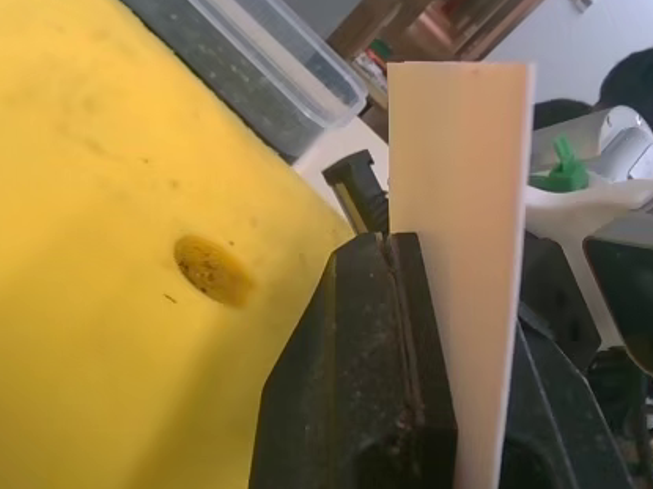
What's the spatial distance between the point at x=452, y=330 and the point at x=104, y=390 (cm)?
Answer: ~16 centimetres
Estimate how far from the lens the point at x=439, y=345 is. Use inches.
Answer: The depth is 3 inches.
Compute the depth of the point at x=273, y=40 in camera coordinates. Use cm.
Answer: Its depth is about 48 centimetres.
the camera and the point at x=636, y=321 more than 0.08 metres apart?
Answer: Yes
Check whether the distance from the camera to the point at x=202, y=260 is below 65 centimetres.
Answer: Yes
